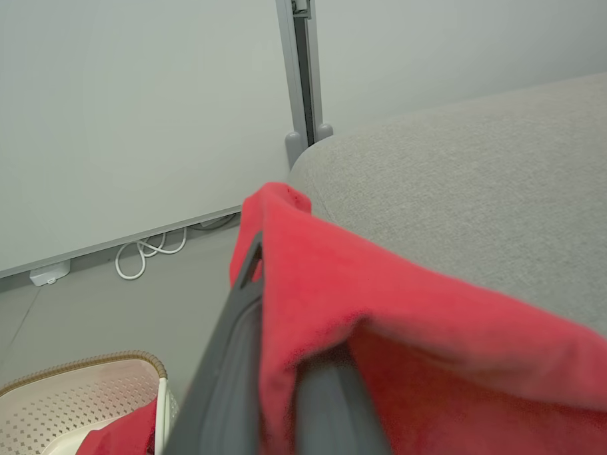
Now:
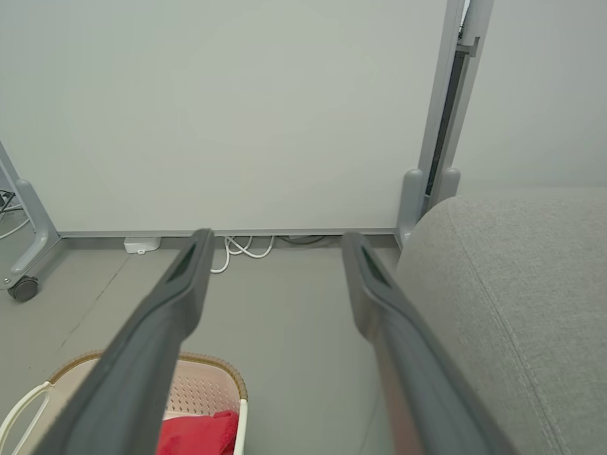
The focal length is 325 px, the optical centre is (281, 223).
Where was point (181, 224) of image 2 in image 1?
[87, 240]
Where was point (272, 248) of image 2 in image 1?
[187, 240]
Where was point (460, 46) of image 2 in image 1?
[296, 11]
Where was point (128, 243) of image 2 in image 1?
[35, 276]
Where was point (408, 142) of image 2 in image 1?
[278, 109]
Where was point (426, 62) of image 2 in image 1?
[269, 31]
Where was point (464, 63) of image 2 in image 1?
[305, 26]
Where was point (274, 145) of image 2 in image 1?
[153, 139]
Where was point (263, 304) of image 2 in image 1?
[185, 294]
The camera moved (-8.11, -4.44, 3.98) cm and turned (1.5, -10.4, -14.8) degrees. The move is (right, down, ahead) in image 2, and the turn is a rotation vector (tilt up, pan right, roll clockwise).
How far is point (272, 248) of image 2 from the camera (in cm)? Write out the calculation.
Same point in image 1: (187, 240)
Lens distortion: small
Corrected for the turn = (187, 240) rotated by (-1.5, 10.4, 14.8) degrees = (245, 231)
Disparity in x = 245 - 272 = -27 px
Pixels from centre = 245 - 281 = -36 px
Depth = (focal length * move right - pixels from centre * move ahead) / disparity = (325 * (-8.11) - (-36) * 3.98) / (-27) = (-2635.75 - (-143.28)) / (-27) = -2492.47 / (-27) = 92.3 cm
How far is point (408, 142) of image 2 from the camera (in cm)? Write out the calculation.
Same point in image 1: (278, 109)
Lens distortion: small
Corrected for the turn = (278, 109) rotated by (-1.5, 10.4, 14.8) degrees = (365, 127)
Disparity in x = 365 - 408 = -43 px
Pixels from centre = 365 - 281 = 84 px
Depth = (focal length * move right - pixels from centre * move ahead) / disparity = (325 * (-8.11) - 84 * 3.98) / (-43) = (-2635.75 - 334.32) / (-43) = -2970.07 / (-43) = 69.1 cm
